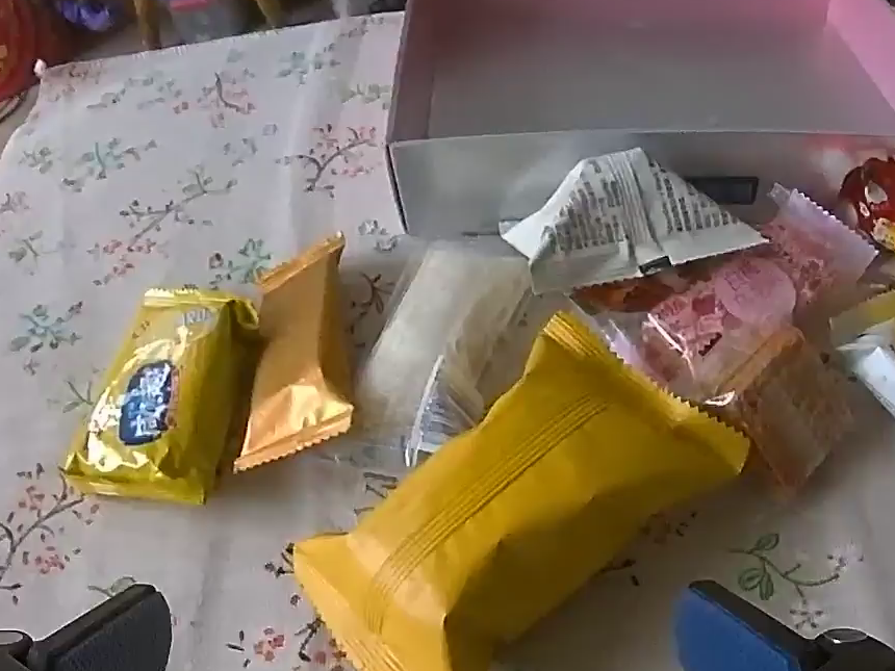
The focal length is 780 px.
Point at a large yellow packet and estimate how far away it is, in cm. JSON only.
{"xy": [525, 504], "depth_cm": 18.4}
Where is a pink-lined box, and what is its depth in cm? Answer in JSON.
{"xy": [738, 62], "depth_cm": 36.4}
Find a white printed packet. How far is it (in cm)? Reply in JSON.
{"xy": [622, 217], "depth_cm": 23.5}
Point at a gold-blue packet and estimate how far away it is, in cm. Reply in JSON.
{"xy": [154, 429], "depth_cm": 24.2}
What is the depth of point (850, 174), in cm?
23.5
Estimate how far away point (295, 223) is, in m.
0.327
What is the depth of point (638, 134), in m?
0.257
